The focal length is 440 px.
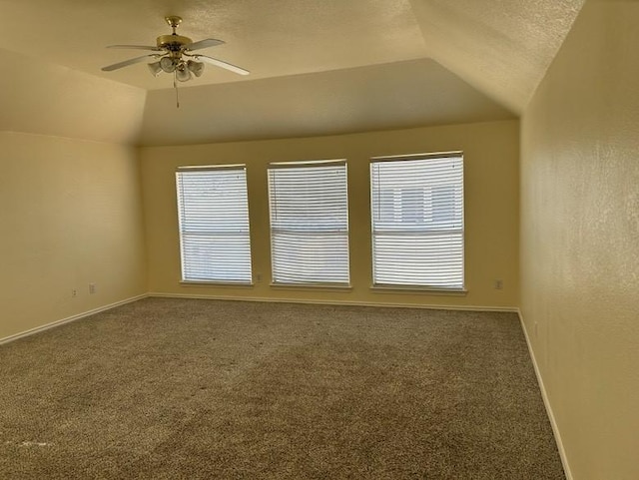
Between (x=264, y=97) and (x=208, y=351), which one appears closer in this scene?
(x=208, y=351)

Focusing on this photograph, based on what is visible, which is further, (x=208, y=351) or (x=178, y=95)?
(x=178, y=95)

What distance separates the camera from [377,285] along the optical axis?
587cm

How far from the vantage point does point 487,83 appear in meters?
4.06

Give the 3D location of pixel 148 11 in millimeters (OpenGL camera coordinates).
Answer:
(-1146, 1530, -2975)

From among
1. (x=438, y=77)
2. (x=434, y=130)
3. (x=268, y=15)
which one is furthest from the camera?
(x=434, y=130)

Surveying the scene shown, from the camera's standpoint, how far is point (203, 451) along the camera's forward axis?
2.60 m

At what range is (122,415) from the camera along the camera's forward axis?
3.08 metres

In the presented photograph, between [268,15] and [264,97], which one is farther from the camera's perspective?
[264,97]

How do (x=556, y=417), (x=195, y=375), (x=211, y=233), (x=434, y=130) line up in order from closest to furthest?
1. (x=556, y=417)
2. (x=195, y=375)
3. (x=434, y=130)
4. (x=211, y=233)

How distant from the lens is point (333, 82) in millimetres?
4758

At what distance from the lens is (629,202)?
1.27 metres

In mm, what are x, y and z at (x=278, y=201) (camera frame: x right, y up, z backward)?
(-580, 545, -6227)

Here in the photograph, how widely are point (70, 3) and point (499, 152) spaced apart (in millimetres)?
4424

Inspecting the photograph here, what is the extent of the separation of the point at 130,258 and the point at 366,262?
3.48m

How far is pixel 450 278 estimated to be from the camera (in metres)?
5.55

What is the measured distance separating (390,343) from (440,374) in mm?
836

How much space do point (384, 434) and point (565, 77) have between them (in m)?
2.22

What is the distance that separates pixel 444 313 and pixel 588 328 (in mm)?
3674

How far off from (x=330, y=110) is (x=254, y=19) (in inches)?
85.8

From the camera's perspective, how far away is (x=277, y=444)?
2.65 meters

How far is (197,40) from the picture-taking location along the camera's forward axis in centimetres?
360

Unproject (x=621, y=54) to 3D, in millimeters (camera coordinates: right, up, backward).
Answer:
(909, 559, -1338)
